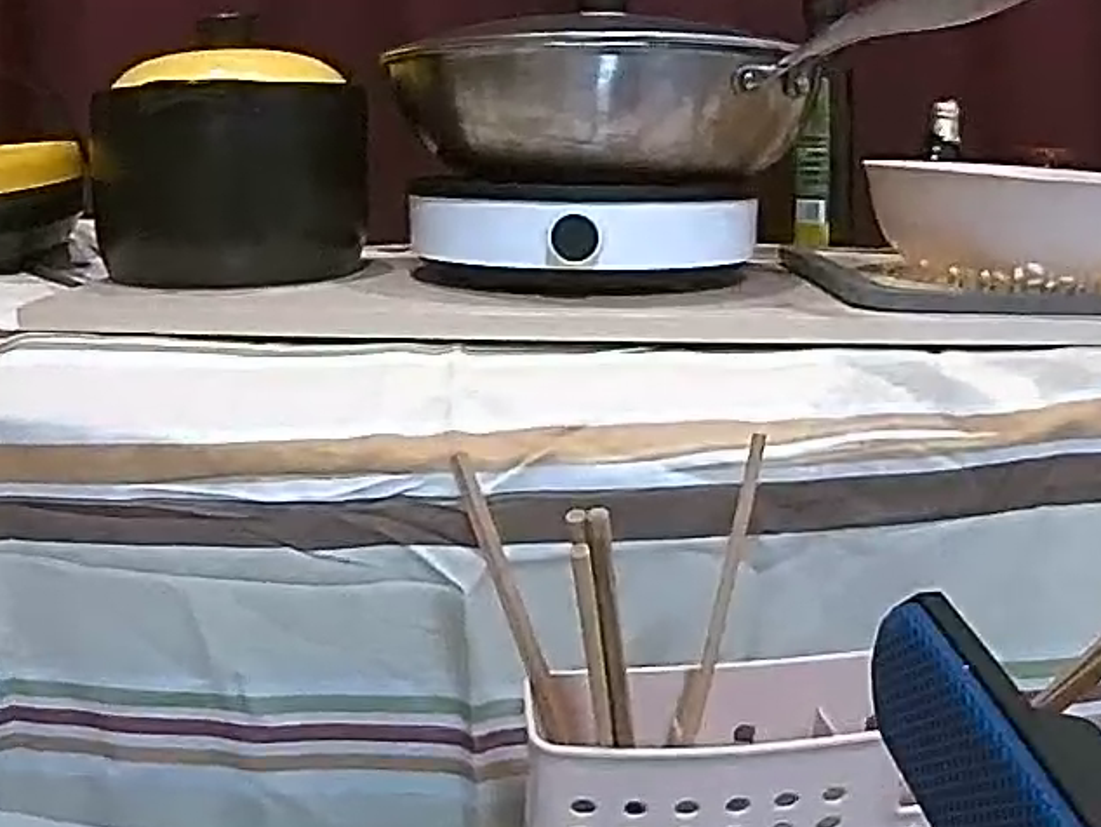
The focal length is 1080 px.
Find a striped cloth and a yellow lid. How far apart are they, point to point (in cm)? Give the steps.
Striped cloth: pixel (216, 556), depth ≈ 59.5 cm
Yellow lid: pixel (303, 68), depth ≈ 77.5 cm
Gap across the image ≈ 32.0 cm
Depth gap = 77.5 − 59.5 = 18.0 cm
Straight-line distance = √(gap across the image² + depth gap²) = √(32.0² + 18.0²) = 36.7 cm
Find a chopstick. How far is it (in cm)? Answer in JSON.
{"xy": [698, 681], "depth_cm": 40.4}
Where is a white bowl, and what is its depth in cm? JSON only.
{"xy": [1086, 227], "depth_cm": 59.0}
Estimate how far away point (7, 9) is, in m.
1.105
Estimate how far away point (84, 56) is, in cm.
107.5
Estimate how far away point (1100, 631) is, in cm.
53.9
